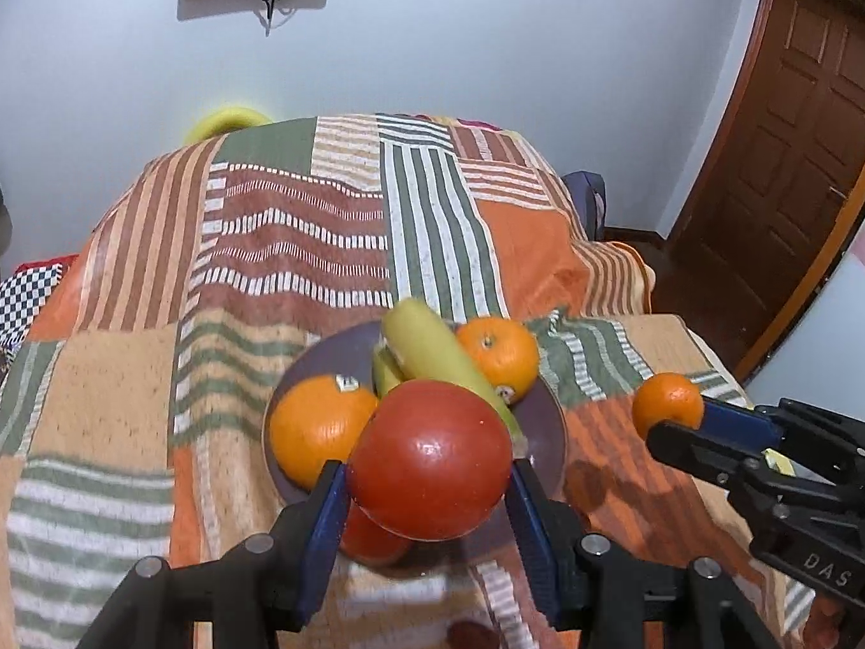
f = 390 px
**Question:** How far should the large red tomato seen at (430, 463) move left/right, up/down and forward/back, in the camera's frame, to reach where the dark plate seen at (345, 353) is? (Unit: centimetres) A rough figure will do. Positive means right and down and forward.
**Answer:** -6, -3, 18

**Question:** Would a 9 centimetres gap between the fingers be wide enough for the large red tomato seen at (430, 463)? Write 1 for yes and 0 for no.
**Answer:** 1

